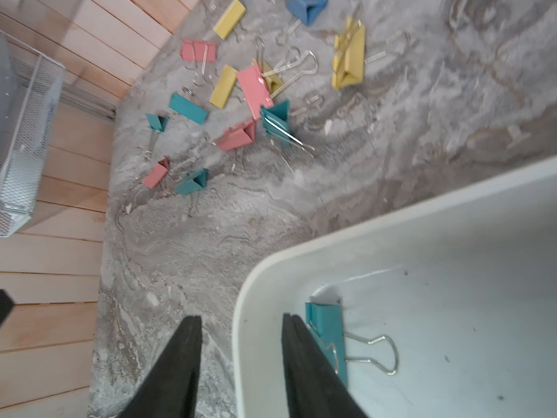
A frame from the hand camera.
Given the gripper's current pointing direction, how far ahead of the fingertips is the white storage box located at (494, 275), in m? 0.046 m
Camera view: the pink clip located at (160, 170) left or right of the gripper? left
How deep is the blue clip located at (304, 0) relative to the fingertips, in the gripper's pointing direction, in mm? 274 mm
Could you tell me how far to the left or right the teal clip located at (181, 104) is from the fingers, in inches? left 3.6 in
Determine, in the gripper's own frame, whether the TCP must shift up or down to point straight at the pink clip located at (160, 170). down
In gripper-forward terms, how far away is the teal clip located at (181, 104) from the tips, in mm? 320 mm
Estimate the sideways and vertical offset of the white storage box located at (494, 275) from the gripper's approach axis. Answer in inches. right 5.4 in and down 0.9 in
